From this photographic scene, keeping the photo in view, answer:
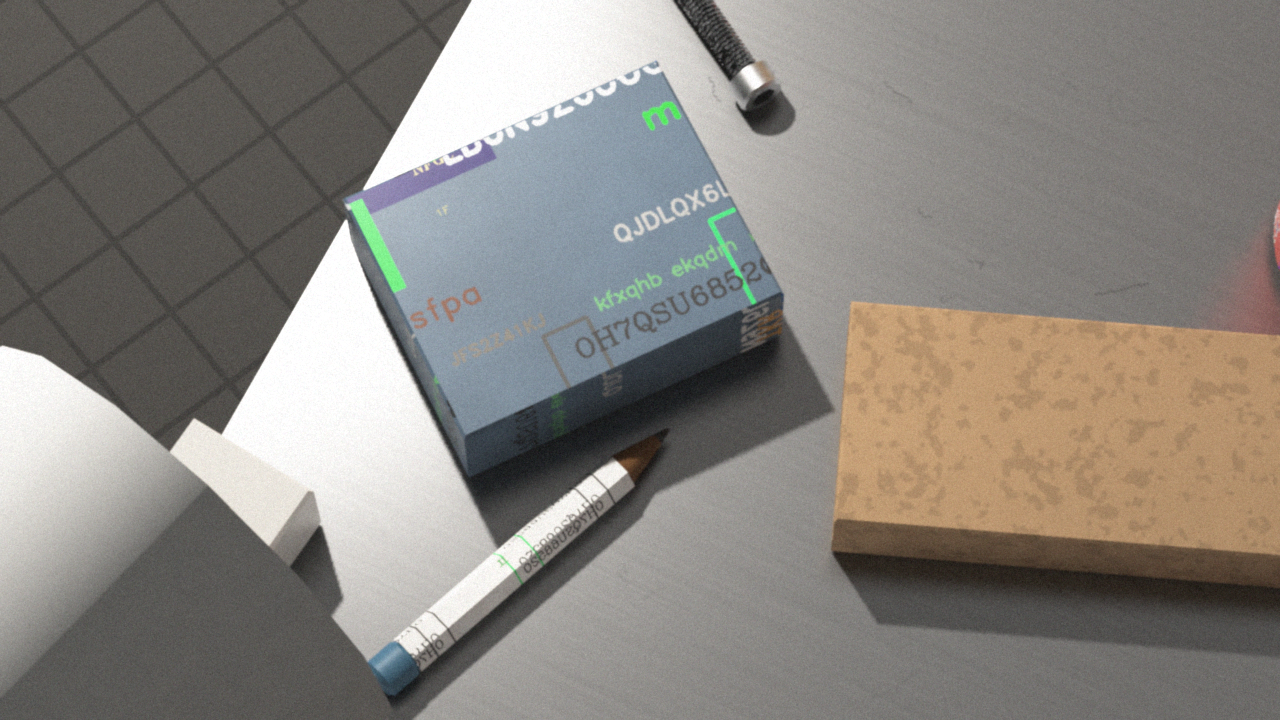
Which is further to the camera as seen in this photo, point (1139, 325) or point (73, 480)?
point (1139, 325)

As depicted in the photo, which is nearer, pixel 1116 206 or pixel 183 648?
pixel 183 648

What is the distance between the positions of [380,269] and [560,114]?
6.1 centimetres

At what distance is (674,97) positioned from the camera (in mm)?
1001

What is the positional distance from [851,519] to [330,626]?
1.278 ft

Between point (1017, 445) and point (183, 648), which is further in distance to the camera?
point (1017, 445)

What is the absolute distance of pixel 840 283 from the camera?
1.012 m

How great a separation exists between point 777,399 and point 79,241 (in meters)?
0.182

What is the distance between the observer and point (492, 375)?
3.193 ft

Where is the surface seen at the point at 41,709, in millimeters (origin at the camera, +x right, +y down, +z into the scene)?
(-85, 50, 569)

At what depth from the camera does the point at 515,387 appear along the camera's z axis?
3.190 feet

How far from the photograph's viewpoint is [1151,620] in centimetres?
97.9

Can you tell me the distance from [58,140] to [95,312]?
0.049m

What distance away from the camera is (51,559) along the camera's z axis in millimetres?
575

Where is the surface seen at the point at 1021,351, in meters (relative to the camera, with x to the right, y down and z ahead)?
(0.094, -0.002, 0.981)

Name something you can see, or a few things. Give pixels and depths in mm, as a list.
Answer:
- box (564, 267): 984 mm

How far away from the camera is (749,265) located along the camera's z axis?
3.227 ft

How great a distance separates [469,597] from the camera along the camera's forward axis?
97.1 centimetres
